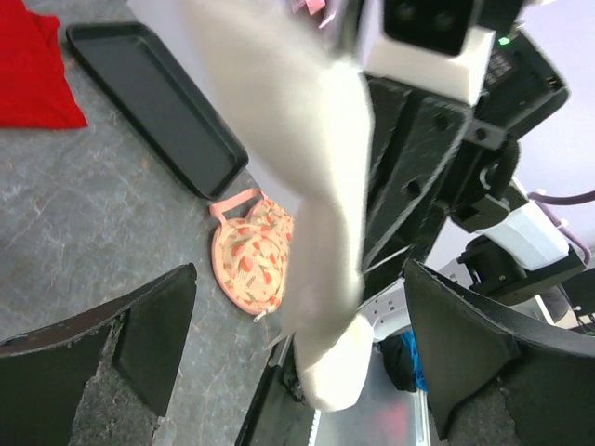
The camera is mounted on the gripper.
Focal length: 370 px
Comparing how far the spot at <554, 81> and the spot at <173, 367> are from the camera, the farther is the spot at <554, 81>.
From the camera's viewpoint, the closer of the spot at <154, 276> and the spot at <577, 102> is the spot at <154, 276>.
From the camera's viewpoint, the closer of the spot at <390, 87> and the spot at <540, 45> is the spot at <390, 87>.
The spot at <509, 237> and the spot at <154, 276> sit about 438 mm from each other.
